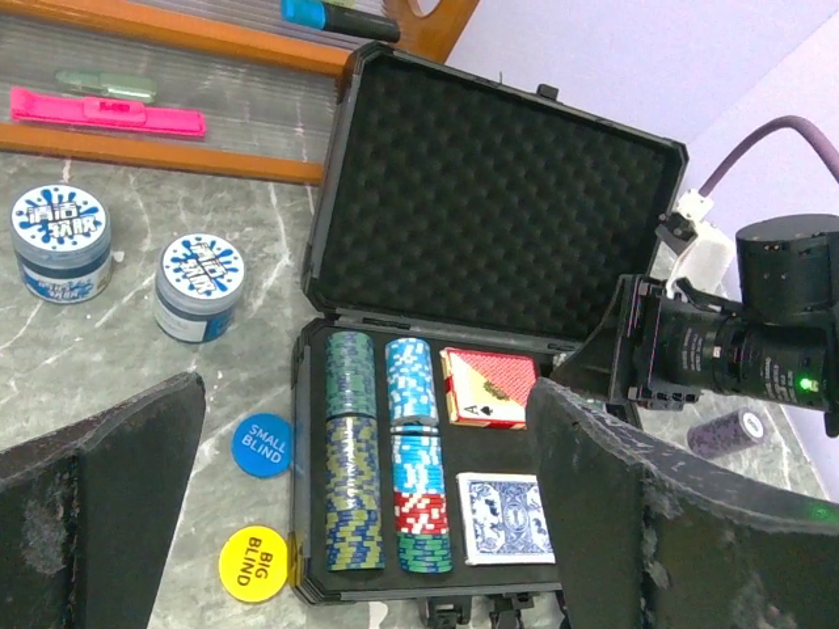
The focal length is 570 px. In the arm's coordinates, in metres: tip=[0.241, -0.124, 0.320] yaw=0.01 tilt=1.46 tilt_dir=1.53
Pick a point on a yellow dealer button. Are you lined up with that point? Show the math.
Yellow dealer button: pixel (253, 560)
Where the gripper would land if it went straight down: (199, 562)
Offset right in the image ≈ 0.036 m
Offset up in the image ≈ 0.004 m
Image right, in the arm's axes = (cos(yaw), sin(yaw)) = (cos(0.01), sin(0.01)) = (1.000, 0.010)
Image up, in the arm's axes = (-sin(yaw), cos(yaw)) = (-0.010, 1.000)
Move = offset right × image right + offset up × image up = 0.036 × (1.000, 0.010) + 0.004 × (-0.010, 1.000) = (0.036, 0.004) m
New position = tip + move = (0.241, -0.124) + (0.036, 0.004) = (0.277, -0.120) m
Distance to move = √(0.036² + 0.004²) = 0.036 m
Lined up (within 0.02 m)? 0.036 ≥ 0.02, so no
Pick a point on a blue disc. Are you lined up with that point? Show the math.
Blue disc: pixel (265, 435)
Where the gripper would land if it went straight down: (199, 562)
Offset right in the image ≈ 0.033 m
Offset up in the image ≈ 0.095 m
Image right, in the arm's axes = (cos(yaw), sin(yaw)) = (cos(0.01), sin(0.01)) = (1.000, 0.010)
Image up, in the arm's axes = (-sin(yaw), cos(yaw)) = (-0.010, 1.000)
Move = offset right × image right + offset up × image up = 0.033 × (1.000, 0.010) + 0.095 × (-0.010, 1.000) = (0.032, 0.095) m
New position = tip + move = (0.241, -0.124) + (0.032, 0.095) = (0.273, -0.029) m
Distance to move = √(0.032² + 0.095²) = 0.100 m
Lined up (within 0.02 m)? 0.100 ≥ 0.02, so no
